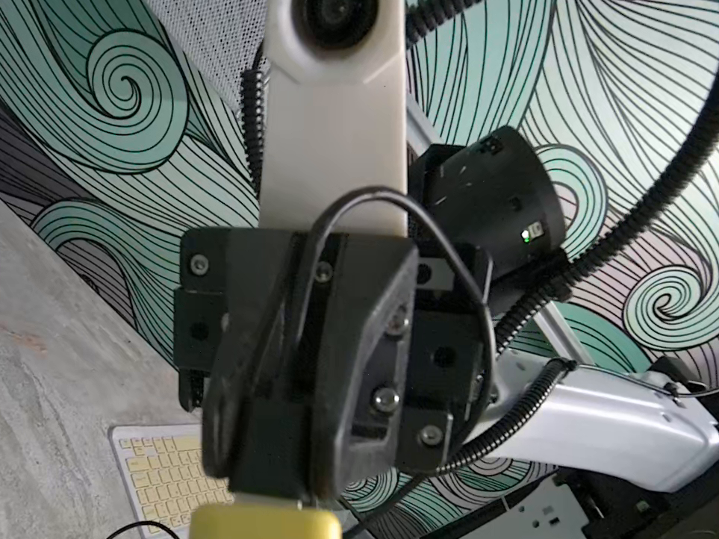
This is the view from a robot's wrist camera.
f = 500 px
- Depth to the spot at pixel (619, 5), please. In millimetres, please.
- 644 millimetres
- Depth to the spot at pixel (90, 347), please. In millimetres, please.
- 532 millimetres
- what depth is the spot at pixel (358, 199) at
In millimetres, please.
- 150 millimetres
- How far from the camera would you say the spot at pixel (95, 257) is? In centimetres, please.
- 66.5 centimetres
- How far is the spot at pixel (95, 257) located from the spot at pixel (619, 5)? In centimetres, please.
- 67.5 centimetres
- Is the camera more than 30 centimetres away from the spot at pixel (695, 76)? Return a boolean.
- True
